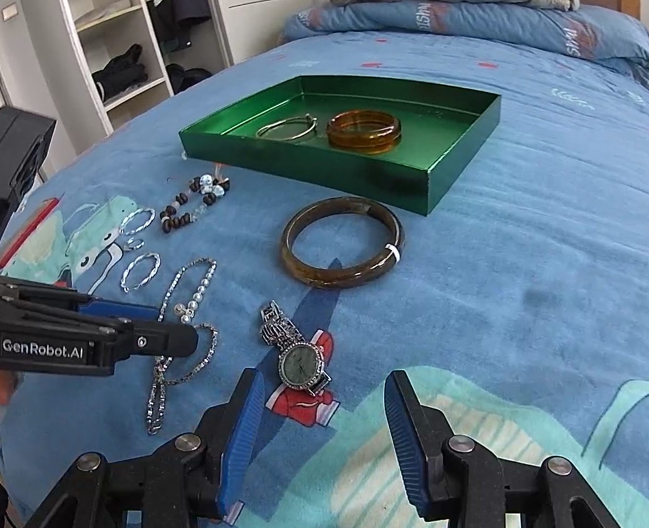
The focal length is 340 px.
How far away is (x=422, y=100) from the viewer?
37.3 centimetres

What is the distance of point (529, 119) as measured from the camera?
0.345 meters

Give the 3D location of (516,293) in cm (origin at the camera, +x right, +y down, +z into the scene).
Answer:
(10.5, 1.4, 16.6)

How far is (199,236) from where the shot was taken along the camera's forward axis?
0.253m

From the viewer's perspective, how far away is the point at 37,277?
0.958ft

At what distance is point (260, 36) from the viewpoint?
145.1 cm

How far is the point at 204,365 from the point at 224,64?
1.695 meters

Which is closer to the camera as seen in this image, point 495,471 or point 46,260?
point 495,471

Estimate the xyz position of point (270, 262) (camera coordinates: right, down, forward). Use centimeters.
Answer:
(-3.4, -0.1, 21.4)

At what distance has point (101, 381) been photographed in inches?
6.77

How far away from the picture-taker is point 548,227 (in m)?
0.198

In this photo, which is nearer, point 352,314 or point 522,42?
point 352,314

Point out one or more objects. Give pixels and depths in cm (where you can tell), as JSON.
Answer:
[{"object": "tray", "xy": [306, 168], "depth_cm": 26.3}, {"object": "wardrobe", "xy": [129, 21]}, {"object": "watch", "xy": [297, 348], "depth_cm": 16.1}]

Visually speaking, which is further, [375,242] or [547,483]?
[375,242]

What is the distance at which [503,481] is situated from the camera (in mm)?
58

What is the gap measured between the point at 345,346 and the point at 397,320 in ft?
0.096

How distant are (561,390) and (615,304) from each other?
0.076 m

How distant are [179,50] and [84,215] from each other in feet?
5.114
